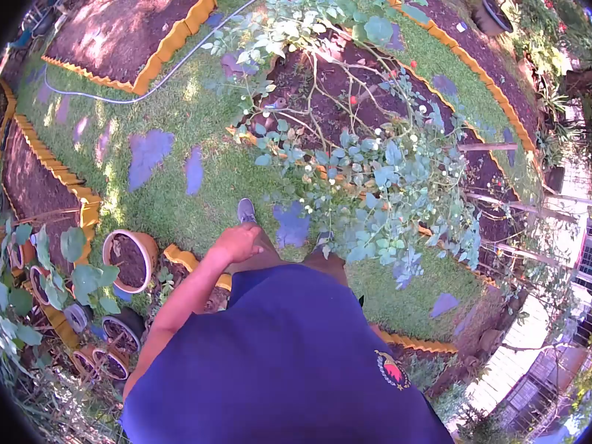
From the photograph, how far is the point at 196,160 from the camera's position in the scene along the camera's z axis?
1293 millimetres

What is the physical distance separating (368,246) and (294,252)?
997 mm

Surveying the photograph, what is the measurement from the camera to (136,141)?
121.1cm

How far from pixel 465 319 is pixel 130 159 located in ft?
11.687

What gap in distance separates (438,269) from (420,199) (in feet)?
5.041

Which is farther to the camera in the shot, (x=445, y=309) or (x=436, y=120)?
(x=445, y=309)

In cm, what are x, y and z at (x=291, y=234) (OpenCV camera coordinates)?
(-2.8, 7.8, 141.0)

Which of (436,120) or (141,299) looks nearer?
(436,120)

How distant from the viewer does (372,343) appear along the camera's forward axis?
284mm

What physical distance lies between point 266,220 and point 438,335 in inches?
83.04

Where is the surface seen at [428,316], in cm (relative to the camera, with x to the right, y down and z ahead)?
(126.2, 92.1, 177.4)

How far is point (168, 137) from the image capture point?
125.6 cm

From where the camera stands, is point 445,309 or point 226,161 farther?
point 445,309

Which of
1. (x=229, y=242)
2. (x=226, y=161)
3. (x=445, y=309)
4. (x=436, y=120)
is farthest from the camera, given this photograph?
(x=445, y=309)

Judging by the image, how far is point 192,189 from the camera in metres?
1.325

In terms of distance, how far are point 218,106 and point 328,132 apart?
739mm

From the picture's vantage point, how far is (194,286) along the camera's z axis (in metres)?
0.399

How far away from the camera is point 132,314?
4.647ft

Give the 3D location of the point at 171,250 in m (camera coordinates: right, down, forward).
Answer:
(-0.779, 0.181, 1.265)

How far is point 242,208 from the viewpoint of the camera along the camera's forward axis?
134.3 cm

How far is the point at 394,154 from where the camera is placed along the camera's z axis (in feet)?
1.599

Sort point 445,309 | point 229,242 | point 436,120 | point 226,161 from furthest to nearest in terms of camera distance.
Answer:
1. point 445,309
2. point 226,161
3. point 436,120
4. point 229,242

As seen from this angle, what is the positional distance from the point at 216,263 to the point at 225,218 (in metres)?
0.989
